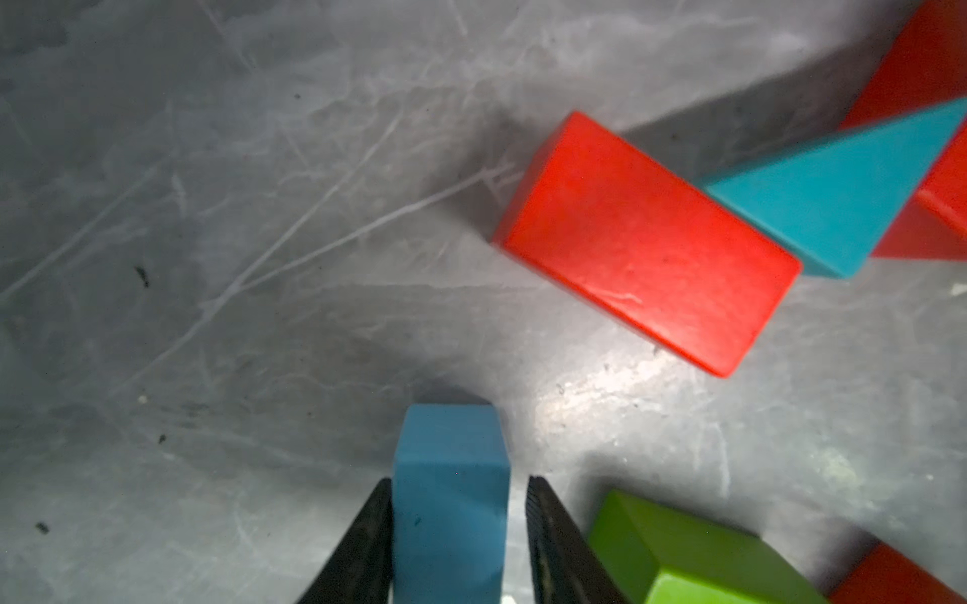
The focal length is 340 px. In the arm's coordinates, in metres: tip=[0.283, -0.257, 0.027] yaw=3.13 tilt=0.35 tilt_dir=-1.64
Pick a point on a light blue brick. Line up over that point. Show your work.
Light blue brick: pixel (449, 496)
Spot straight below the gripper: (473, 493)
Error right in the image ≈ -0.006 m
Error up in the image ≈ 0.012 m
Image right, in the arm's axes = (cos(yaw), sin(yaw)) = (cos(3.13), sin(3.13)) = (-1.000, 0.012)
Image up, in the arm's axes = (-sin(yaw), cos(yaw)) = (-0.012, -1.000)
Move = error right × image right + error up × image up = -0.006 × (-1.000, 0.012) + 0.012 × (-0.012, -1.000) = (0.006, -0.012) m
New position = tip + move = (0.283, -0.257) + (0.006, -0.012) = (0.289, -0.269) m
Length of the move = √(0.006² + (-0.012)²) = 0.013 m
Lined up before moving (within 0.02 m)? 0.013 < 0.02, so yes
